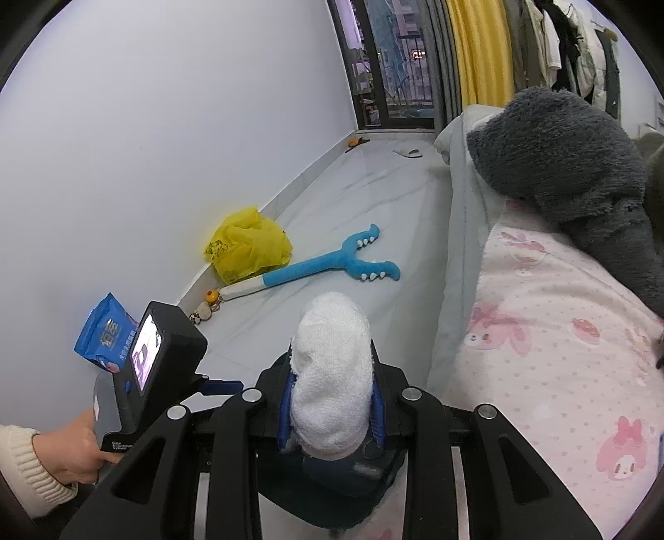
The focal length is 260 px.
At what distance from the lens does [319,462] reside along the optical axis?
459 millimetres

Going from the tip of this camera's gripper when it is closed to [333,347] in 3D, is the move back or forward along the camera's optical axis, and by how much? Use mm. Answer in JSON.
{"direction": "back", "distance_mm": 42}

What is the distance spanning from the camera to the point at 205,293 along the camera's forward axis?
91.1 cm

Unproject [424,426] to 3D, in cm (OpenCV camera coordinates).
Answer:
(2.6, 4.2, 6.1)

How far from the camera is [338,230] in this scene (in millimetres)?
1057

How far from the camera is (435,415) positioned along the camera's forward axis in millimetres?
65

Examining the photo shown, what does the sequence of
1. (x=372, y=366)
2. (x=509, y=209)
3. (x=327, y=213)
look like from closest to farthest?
(x=372, y=366) < (x=509, y=209) < (x=327, y=213)

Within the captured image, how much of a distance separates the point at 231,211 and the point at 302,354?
104.9 cm

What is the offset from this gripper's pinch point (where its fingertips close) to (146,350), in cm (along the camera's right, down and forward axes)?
(-12.8, 1.2, 0.8)

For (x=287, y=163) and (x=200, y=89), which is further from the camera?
(x=287, y=163)

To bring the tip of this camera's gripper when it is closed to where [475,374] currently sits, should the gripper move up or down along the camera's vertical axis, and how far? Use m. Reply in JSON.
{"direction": "down", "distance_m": 0.031}

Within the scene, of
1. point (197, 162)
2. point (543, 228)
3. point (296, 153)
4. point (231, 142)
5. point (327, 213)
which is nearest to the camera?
point (543, 228)

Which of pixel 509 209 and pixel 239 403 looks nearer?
pixel 239 403

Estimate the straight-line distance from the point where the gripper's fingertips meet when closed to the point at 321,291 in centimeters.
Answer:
70.3

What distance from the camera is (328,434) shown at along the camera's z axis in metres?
0.074

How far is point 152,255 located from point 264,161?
0.697m

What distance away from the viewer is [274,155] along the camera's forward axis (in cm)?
117.0

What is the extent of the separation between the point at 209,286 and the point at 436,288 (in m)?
0.821

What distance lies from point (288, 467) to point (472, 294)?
480 millimetres

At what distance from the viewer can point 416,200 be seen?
1102mm

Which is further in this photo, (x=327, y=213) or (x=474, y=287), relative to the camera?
(x=327, y=213)

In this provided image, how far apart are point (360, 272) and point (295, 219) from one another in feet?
1.740

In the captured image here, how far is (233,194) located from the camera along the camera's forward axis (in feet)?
3.252

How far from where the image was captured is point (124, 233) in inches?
23.75

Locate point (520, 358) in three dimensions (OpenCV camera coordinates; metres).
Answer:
(0.131, 0.054, 0.135)

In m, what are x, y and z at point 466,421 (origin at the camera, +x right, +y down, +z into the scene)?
(0.044, 0.046, 0.065)

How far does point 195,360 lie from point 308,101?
64.99 inches
